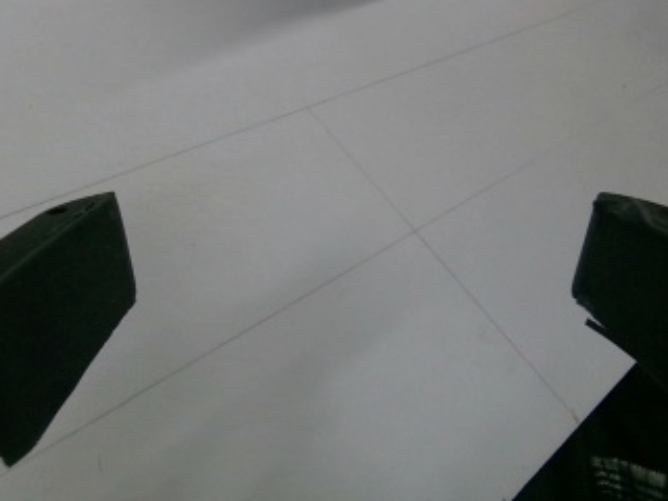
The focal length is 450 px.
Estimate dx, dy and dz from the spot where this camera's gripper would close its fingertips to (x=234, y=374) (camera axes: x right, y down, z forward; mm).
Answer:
(-39, 51, 62)

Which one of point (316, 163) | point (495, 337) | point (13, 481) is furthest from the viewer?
point (316, 163)

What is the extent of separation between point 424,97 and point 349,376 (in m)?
0.181

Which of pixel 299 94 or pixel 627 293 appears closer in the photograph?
pixel 627 293

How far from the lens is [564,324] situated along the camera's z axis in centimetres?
21.5

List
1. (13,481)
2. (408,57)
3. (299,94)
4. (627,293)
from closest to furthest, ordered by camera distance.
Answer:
(627,293)
(13,481)
(299,94)
(408,57)

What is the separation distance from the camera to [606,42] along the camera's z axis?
358 millimetres

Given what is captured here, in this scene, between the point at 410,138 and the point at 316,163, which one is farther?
the point at 410,138

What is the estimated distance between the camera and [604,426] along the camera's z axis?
0.206m

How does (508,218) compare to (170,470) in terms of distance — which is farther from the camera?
(508,218)

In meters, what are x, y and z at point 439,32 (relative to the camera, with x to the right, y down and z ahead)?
(0.073, -0.152, 0.316)

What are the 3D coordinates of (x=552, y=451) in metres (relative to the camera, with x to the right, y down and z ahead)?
(0.087, 0.081, 0.182)

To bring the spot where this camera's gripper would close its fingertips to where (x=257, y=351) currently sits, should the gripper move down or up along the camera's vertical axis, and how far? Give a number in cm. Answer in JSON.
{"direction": "down", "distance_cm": 4.4}

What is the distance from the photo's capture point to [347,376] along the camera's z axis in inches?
7.03

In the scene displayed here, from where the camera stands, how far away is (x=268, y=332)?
0.181 metres

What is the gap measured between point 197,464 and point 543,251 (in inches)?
7.44

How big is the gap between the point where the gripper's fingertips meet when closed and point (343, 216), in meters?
0.111

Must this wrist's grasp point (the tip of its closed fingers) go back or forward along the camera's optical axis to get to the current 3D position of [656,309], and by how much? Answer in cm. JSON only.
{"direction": "back", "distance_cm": 3.4}

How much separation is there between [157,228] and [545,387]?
0.591ft

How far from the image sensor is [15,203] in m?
0.184

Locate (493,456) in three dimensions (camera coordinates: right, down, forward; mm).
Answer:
(62, 80, 176)

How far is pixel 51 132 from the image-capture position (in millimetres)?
206

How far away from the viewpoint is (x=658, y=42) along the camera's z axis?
0.377 metres

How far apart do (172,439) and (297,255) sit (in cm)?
8.8

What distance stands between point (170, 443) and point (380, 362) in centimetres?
8.4

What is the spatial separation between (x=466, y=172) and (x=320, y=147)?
3.23 inches

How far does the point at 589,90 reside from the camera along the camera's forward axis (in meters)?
0.319
